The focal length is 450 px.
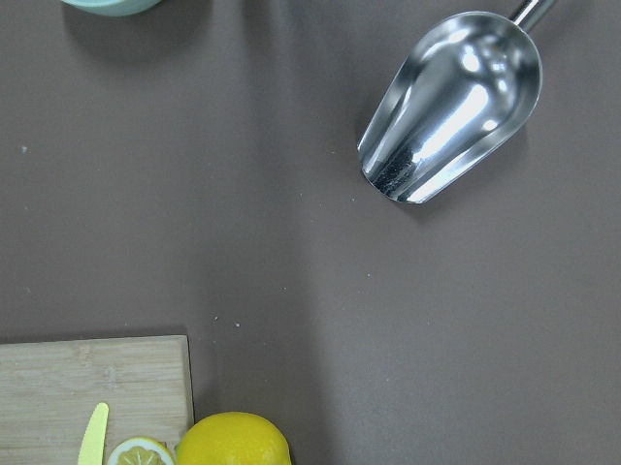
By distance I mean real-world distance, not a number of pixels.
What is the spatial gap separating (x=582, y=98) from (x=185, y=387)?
0.396 metres

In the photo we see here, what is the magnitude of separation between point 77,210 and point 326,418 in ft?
0.926

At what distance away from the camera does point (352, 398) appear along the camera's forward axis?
14.68 inches

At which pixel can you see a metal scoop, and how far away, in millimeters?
(452, 107), 339 millimeters

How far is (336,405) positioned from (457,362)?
10.6 centimetres

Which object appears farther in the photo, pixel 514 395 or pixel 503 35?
pixel 514 395

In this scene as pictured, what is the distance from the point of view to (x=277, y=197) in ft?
1.243

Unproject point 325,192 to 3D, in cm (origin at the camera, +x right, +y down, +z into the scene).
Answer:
(1.2, -3.2, 37.4)

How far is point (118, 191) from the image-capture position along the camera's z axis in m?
0.394

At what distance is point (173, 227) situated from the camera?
389mm

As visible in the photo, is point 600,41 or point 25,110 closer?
point 600,41

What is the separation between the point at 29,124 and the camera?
0.402 metres

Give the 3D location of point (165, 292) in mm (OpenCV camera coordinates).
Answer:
(-127, 53, 389)

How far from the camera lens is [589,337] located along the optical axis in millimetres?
354

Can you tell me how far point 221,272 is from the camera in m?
0.384

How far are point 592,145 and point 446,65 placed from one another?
13.3 cm

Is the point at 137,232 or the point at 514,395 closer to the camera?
the point at 514,395

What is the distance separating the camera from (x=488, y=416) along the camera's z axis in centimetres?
36.2
